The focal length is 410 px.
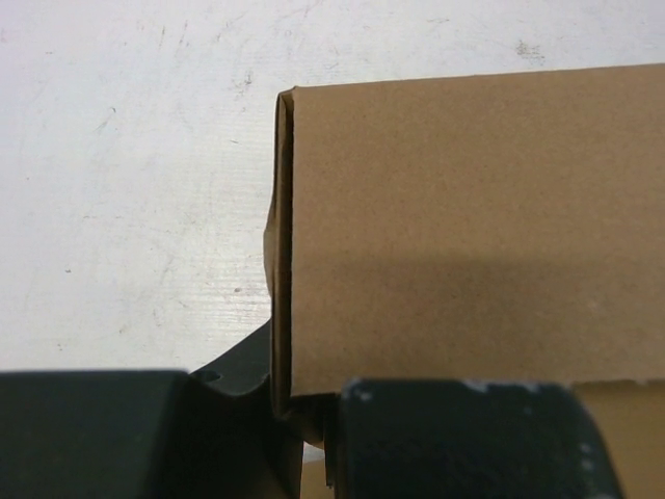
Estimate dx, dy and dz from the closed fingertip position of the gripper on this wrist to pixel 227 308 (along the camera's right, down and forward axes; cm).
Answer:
(-5.7, 1.5, 9.7)

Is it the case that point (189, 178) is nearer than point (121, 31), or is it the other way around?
point (189, 178)

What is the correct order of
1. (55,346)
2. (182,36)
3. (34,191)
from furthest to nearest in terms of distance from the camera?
1. (182,36)
2. (34,191)
3. (55,346)

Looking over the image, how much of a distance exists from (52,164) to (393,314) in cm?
30.0

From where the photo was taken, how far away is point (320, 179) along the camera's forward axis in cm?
6.9

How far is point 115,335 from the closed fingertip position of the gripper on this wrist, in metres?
0.161

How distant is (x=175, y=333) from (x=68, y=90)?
0.194m

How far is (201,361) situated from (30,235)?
0.143m

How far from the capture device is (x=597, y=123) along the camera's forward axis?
0.239ft

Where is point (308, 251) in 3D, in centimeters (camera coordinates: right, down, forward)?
(-0.3, 0.0, 6.4)

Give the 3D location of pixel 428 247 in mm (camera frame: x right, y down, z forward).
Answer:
(15, -1, 64)

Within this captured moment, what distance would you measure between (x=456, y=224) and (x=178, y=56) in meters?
0.293

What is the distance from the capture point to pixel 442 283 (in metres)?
0.063

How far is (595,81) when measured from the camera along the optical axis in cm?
7.7

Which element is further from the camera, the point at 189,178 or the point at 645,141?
the point at 189,178

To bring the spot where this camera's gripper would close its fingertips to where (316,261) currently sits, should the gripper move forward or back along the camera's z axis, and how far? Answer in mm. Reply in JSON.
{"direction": "back", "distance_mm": 86}

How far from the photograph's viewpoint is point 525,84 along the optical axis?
78 millimetres

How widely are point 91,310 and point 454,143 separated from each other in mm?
251

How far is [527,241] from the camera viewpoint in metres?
0.064

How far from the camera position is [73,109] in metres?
0.284

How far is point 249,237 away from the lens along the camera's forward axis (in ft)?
0.839

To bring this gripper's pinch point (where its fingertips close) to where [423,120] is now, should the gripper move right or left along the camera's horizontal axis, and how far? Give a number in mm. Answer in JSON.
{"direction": "right", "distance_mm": 22}

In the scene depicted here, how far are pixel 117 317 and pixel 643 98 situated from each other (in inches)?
10.41

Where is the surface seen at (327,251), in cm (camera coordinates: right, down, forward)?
(0.0, 0.0, 6.4)

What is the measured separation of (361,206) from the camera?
6.6 centimetres

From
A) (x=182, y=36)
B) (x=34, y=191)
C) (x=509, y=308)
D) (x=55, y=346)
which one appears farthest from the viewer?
(x=182, y=36)

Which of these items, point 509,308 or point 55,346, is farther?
point 55,346
